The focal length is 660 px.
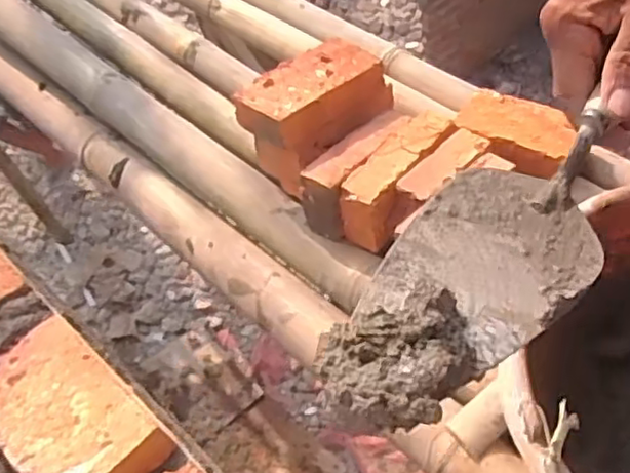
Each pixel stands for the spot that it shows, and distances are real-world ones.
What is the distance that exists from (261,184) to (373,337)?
0.531 m

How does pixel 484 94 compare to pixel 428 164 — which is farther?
pixel 484 94

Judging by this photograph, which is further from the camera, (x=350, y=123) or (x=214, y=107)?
(x=214, y=107)

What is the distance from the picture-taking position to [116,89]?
3.029 ft

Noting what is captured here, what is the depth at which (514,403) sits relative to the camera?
1.261 feet

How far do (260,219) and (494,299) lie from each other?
0.462m

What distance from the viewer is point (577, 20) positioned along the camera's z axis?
32.6 centimetres

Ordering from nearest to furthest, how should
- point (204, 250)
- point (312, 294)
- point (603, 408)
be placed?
point (603, 408), point (312, 294), point (204, 250)

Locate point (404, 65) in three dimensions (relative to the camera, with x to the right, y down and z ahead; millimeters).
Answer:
(122, -234, 885)

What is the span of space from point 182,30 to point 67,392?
58.5 cm

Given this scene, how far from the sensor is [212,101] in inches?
35.88

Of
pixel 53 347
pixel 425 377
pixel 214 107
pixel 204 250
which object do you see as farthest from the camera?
pixel 214 107

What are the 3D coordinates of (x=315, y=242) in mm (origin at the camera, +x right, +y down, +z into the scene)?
(7, 4, 717)

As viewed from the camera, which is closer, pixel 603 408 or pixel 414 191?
pixel 603 408

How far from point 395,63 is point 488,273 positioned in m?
0.617

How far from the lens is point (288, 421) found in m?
2.693

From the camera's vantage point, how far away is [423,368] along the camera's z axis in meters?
0.267

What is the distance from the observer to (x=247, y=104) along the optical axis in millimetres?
706

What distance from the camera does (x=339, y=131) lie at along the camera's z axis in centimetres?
75.1

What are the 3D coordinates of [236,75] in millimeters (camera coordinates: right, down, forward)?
(-98, -221, 941)

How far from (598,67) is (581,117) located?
1.22 inches

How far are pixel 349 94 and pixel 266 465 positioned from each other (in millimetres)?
2028

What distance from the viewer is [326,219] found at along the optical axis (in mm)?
707
